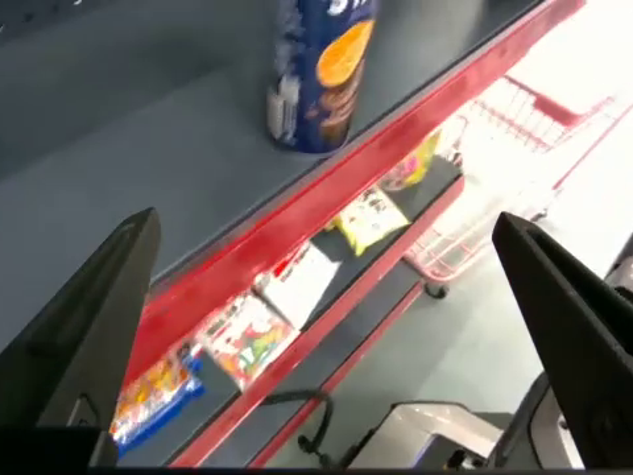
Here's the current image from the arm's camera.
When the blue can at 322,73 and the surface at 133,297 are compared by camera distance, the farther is the blue can at 322,73.
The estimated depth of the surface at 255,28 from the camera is 43 cm.
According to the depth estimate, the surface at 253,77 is 38 cm from the camera.
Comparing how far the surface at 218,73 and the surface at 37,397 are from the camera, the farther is the surface at 218,73.
